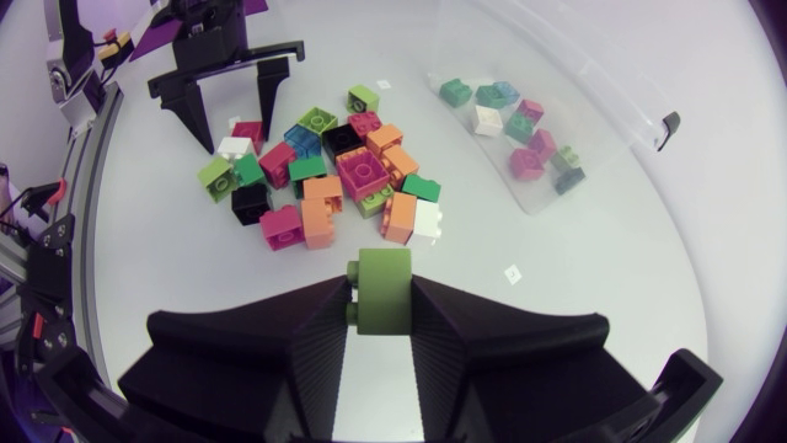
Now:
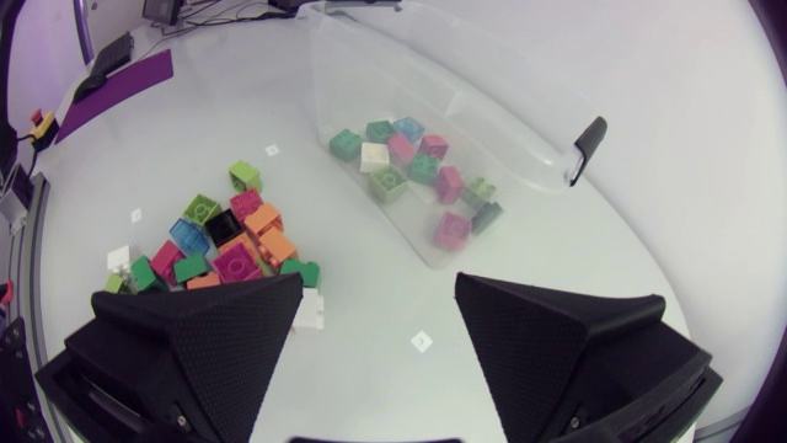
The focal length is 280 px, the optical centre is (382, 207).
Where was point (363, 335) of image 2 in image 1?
[465, 258]
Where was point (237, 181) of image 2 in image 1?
[356, 102]
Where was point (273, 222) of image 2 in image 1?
[395, 141]
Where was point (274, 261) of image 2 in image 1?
[398, 174]
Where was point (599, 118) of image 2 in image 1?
[675, 113]
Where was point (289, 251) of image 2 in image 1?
[413, 167]
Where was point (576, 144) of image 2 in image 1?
[663, 121]
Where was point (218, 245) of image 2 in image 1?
[337, 153]
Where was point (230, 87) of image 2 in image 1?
[333, 25]
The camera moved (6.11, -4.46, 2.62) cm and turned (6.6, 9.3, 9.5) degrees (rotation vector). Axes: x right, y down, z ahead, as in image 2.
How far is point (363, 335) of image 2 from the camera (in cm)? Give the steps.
In image 1: (465, 258)
Lens distortion: too large to triangulate
Depth by eye ≈ 22.3 cm
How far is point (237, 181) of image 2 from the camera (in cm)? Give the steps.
In image 1: (356, 102)
Lens distortion: too large to triangulate
Depth by eye ≈ 27.5 cm
